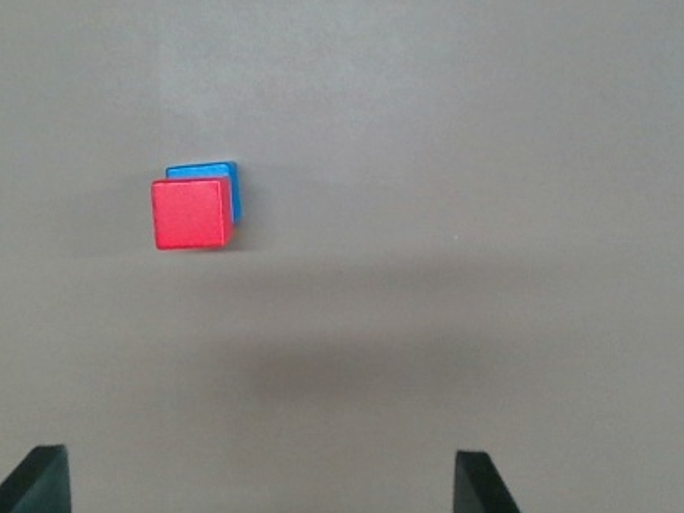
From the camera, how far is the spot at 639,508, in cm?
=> Close to 61.3cm.
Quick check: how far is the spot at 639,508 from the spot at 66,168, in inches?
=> ~23.2in
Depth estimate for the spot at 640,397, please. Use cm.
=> Roughly 59.5cm from the viewpoint.
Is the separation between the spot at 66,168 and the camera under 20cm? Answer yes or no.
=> No.
